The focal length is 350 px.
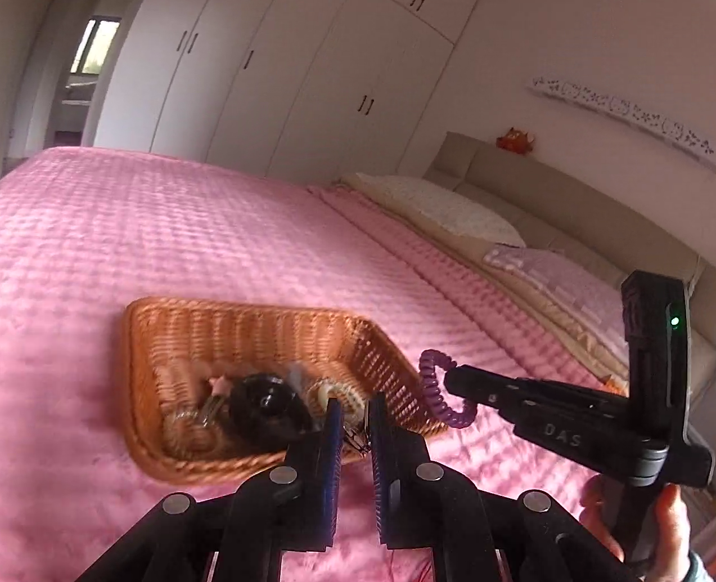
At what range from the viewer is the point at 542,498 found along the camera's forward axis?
0.064m

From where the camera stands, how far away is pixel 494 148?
1.719 m

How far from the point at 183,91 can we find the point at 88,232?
5.185ft

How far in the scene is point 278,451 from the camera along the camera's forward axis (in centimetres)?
22.2

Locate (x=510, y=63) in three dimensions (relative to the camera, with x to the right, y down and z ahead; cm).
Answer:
(99.7, -153.5, 177.7)

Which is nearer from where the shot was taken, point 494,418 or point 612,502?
point 612,502

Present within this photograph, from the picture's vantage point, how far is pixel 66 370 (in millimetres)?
226

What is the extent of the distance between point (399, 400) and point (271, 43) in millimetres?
2095

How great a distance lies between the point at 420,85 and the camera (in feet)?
7.362

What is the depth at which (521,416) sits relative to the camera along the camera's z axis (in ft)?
0.498

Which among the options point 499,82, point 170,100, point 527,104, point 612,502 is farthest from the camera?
point 499,82

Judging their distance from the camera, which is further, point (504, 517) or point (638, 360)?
point (638, 360)

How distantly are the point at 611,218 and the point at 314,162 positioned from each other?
5.910 ft

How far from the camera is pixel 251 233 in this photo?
2.336 ft

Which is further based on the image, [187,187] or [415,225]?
[415,225]

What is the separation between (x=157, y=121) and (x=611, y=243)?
2.347m

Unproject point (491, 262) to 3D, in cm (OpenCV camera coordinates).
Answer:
(41.8, -9.6, 102.9)

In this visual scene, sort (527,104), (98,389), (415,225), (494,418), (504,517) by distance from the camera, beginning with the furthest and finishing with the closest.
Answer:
1. (527,104)
2. (415,225)
3. (494,418)
4. (98,389)
5. (504,517)

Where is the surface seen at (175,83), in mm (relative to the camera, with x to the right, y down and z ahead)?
(-992, -1173, 1465)

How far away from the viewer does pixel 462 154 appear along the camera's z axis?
1.837 meters

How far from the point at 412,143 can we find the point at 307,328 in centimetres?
245.1

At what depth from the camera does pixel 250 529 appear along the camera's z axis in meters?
0.058

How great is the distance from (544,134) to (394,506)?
6.895ft
